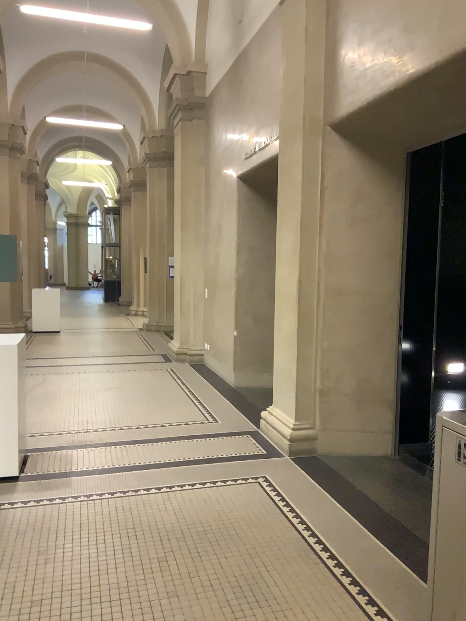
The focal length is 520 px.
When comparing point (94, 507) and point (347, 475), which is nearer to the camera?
point (94, 507)

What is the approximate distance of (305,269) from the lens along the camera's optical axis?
438 cm

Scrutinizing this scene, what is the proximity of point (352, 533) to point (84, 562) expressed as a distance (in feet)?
4.98

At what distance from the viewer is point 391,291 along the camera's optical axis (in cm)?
433

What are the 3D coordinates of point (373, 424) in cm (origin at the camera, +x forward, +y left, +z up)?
(440, -120, -103)

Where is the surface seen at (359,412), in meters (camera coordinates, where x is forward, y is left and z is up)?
(4.40, -1.08, -0.92)

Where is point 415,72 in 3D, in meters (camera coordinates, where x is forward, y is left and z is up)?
(3.07, -1.09, 1.37)

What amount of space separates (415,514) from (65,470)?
8.20ft

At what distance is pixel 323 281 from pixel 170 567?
8.31 feet

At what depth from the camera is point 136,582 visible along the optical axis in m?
2.57

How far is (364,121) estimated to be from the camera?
381cm

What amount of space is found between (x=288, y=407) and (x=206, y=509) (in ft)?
4.94

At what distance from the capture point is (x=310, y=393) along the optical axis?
174 inches

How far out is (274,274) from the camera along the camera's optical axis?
15.9 feet

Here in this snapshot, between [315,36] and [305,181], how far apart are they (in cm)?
118

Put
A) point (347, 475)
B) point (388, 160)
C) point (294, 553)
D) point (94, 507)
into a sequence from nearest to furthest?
point (294, 553)
point (94, 507)
point (347, 475)
point (388, 160)

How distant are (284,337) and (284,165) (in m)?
1.53

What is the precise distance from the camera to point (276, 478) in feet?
12.6

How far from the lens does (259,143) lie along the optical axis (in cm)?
480

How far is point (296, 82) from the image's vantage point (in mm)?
4414

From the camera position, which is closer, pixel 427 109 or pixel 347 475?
pixel 427 109

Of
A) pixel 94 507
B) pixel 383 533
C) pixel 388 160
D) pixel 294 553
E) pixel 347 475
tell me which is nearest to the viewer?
pixel 294 553
